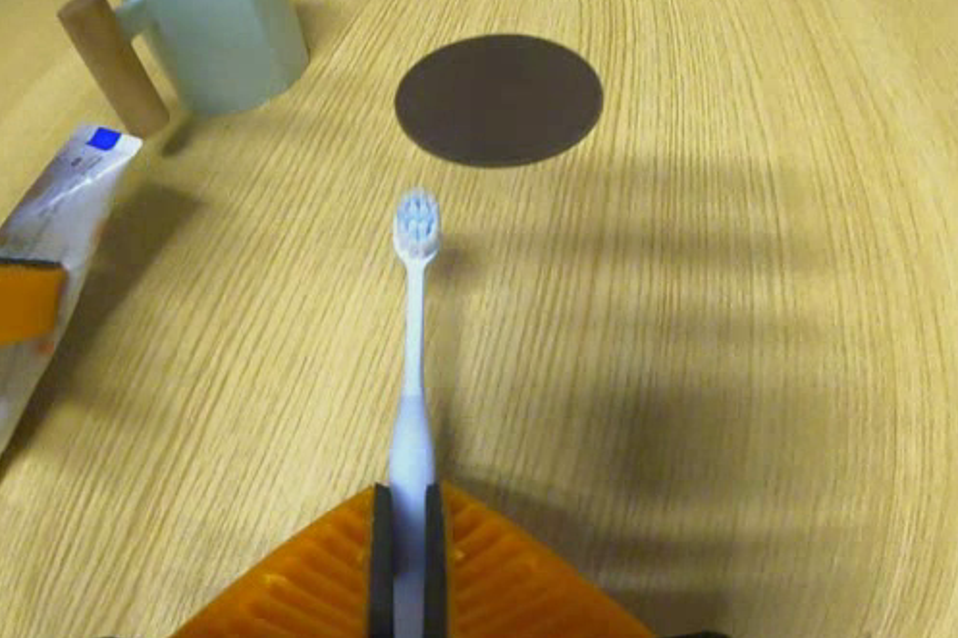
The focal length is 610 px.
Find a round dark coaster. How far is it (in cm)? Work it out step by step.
Position in the image: (500, 101)
Opposite edges: (394, 100), (604, 100)
Size in pixels = 604 - 394 = 210 px
Physical size ≈ 9.7 cm
Distance from the camera = focal length × physical size / size in pixels = 610 × 9.7 / 210 = 28.2 cm
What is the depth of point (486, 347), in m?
0.197
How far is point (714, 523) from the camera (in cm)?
14.7
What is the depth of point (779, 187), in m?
0.217
